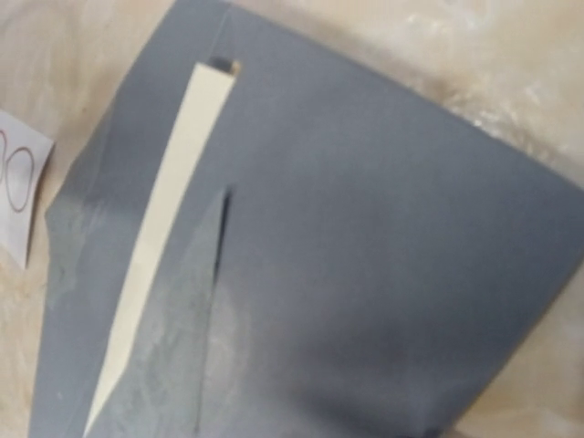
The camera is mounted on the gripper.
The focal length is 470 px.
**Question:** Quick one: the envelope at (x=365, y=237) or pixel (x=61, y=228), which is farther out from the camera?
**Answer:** Pixel (x=61, y=228) is more distant.

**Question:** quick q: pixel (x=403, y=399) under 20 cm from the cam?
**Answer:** yes

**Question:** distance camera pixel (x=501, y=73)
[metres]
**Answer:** Its depth is about 0.099 m.

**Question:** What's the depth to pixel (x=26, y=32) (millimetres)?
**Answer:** 224 mm or so.

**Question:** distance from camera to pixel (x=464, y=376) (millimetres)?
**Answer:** 98 mm from the camera.

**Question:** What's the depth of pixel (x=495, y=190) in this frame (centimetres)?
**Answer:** About 9.5 cm.

